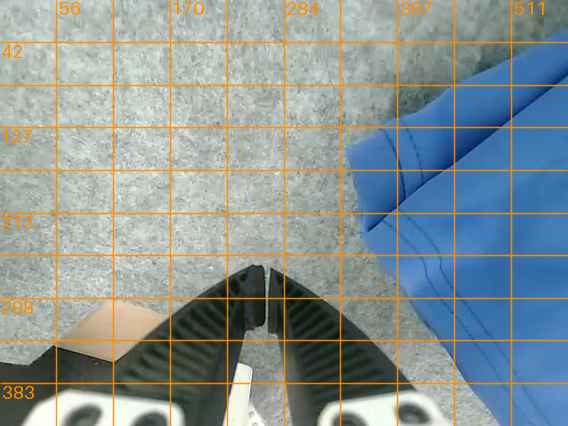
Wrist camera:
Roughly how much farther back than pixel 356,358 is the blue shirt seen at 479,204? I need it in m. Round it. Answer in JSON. {"answer_m": 0.06}
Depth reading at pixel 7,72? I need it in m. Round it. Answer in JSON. {"answer_m": 0.19}
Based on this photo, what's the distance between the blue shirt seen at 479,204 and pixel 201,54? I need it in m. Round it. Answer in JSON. {"answer_m": 0.14}
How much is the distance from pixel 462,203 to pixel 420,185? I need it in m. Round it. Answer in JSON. {"answer_m": 0.02}
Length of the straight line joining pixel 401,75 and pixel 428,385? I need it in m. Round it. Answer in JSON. {"answer_m": 0.20}
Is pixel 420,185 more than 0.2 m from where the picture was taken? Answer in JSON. {"answer": false}
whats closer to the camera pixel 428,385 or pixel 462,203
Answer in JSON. {"answer": "pixel 462,203"}
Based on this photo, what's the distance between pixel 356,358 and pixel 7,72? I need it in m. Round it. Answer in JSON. {"answer_m": 0.20}
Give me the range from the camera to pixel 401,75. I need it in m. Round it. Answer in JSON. {"answer_m": 0.19}
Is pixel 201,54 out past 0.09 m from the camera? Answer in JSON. {"answer": true}
